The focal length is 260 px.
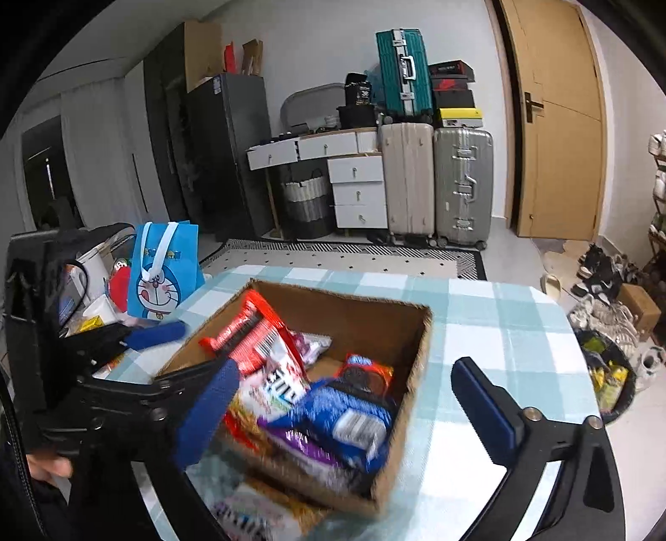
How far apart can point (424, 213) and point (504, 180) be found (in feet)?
2.67

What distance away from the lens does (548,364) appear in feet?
0.71

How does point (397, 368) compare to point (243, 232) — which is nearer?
point (397, 368)

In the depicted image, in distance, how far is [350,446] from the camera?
0.358 ft

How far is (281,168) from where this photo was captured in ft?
6.43

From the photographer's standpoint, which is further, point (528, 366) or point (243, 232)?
point (243, 232)

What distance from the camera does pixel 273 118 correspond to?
1.99m

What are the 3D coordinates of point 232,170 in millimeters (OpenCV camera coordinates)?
(-793, -795, 1823)

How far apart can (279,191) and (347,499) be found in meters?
2.13

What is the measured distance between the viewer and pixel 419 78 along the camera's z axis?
3.714 ft

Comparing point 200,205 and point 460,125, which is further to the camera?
point 200,205

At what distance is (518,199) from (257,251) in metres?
1.99

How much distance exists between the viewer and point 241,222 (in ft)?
6.76

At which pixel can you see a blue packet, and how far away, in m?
[349, 422], 0.119 m

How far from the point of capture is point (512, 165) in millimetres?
1463

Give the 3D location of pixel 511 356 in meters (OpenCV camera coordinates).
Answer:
(0.213, 0.100, 0.244)

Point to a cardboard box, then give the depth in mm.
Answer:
[422,342], 161 mm

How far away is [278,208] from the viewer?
2.07 metres

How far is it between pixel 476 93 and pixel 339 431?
2.07m

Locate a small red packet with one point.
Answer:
(368, 372)

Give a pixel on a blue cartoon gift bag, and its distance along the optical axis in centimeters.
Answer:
(163, 270), 51.1 centimeters
